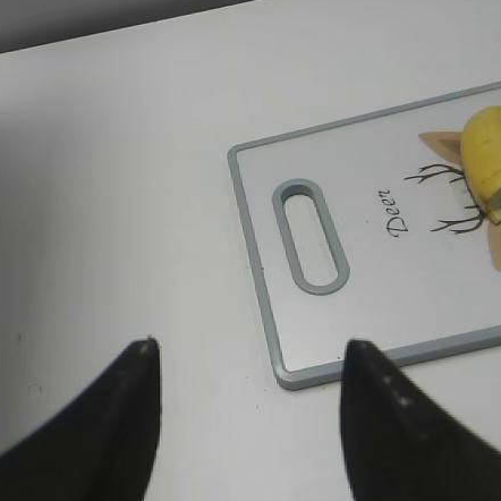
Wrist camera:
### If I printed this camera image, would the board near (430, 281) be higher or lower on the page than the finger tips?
Higher.

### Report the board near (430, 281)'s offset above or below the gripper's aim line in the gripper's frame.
Down by 8.6cm.

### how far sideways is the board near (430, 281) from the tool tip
Right by 12.2cm.

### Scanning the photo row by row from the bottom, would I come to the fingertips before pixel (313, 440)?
No.

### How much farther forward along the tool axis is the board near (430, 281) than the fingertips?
23.3cm.

